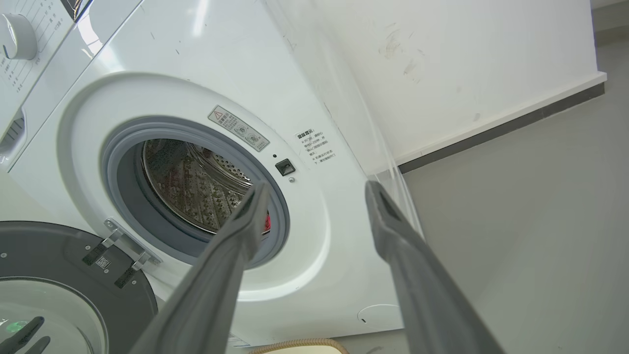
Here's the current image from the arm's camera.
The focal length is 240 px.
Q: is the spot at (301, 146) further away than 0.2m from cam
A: yes
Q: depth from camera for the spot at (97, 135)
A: 0.368m
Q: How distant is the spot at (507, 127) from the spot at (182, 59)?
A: 0.985m
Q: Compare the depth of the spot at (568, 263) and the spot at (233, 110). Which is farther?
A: the spot at (568, 263)
